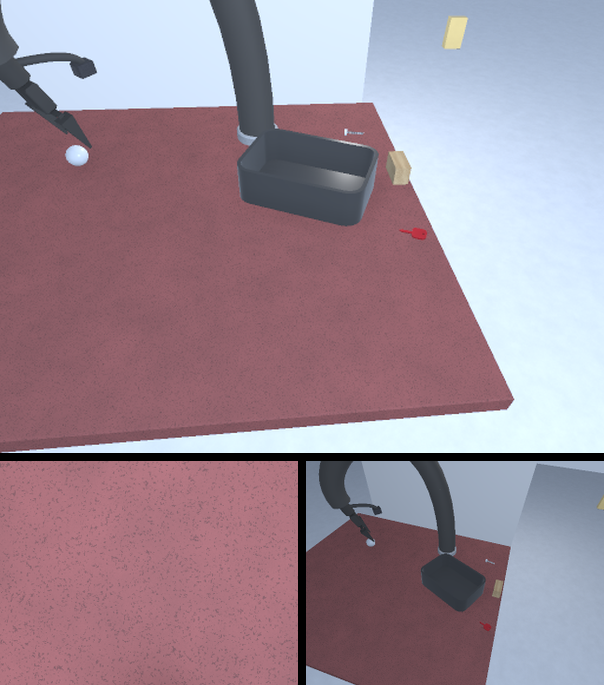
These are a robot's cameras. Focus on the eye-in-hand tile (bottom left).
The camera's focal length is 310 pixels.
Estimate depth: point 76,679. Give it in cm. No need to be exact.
17 cm, roughly.
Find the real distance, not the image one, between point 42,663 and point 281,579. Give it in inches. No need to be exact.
The distance is about 5 in.
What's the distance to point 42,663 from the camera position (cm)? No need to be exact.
Looks like 17 cm.
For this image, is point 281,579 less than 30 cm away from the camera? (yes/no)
Yes
